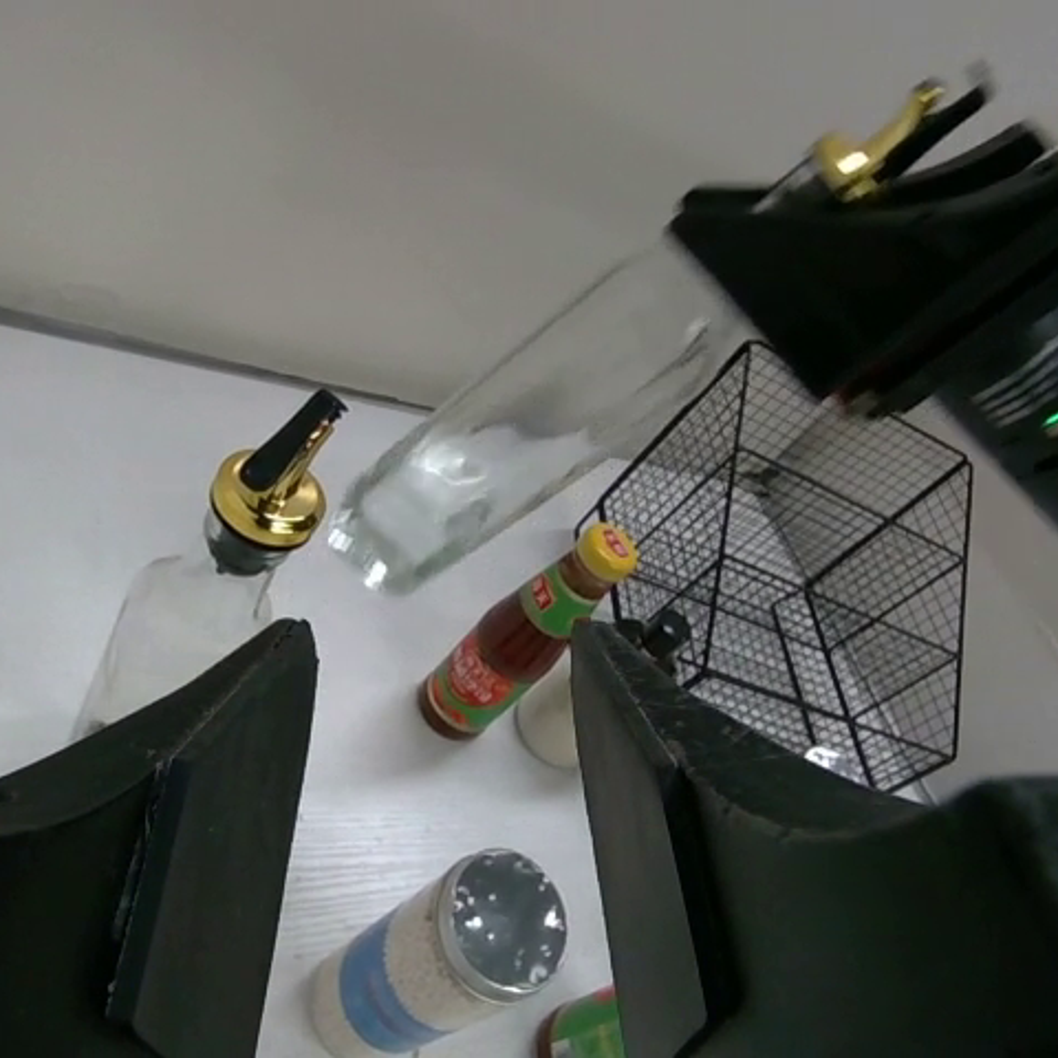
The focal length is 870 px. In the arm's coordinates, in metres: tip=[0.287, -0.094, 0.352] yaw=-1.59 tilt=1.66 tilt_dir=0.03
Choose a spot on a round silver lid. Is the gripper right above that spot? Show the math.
Round silver lid: at (501, 909)
Spot straight below the gripper: below the picture
Gap right in the picture ≈ 0.126 m
Gap up in the picture ≈ 0.044 m
Picture right, in the arm's axes = (cos(yaw), sin(yaw)) = (cos(-1.59), sin(-1.59)) = (-0.019, -1.000)
Picture up, in the arm's axes = (-sin(yaw), cos(yaw)) = (1.000, -0.019)
Move = gap right · picture right + gap up · picture up = 0.126 · (-0.019, -1.000) + 0.044 · (1.000, -0.019) = (0.042, -0.127) m
New position = tip + move = (0.287, -0.094) + (0.042, -0.127) = (0.329, -0.221) m
Distance to move = √(0.042² + (-0.127)²) = 0.134 m
Lined up (within 0.02 m)? 0.134 ≥ 0.02, so no
